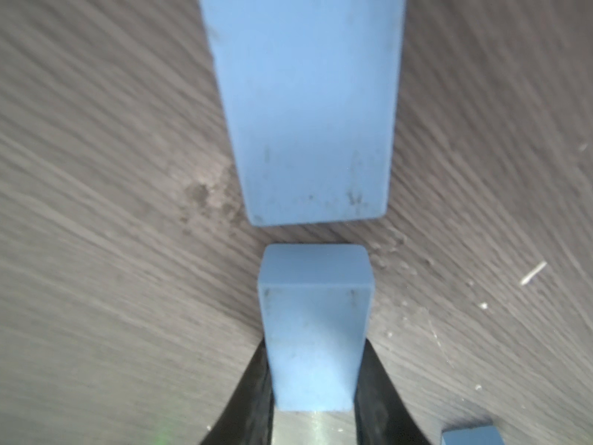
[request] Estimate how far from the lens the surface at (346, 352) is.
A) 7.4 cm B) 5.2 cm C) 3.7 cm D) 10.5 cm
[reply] A)
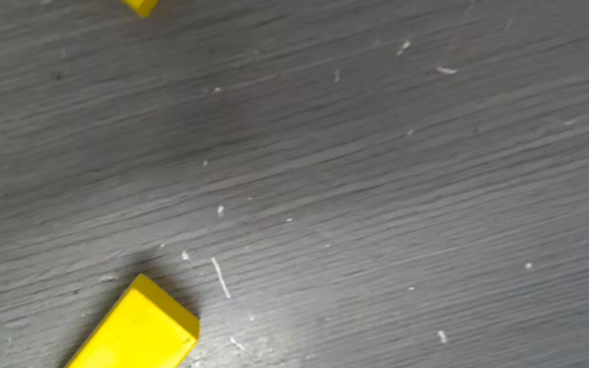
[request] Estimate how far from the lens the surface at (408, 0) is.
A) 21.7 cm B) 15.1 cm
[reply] B)
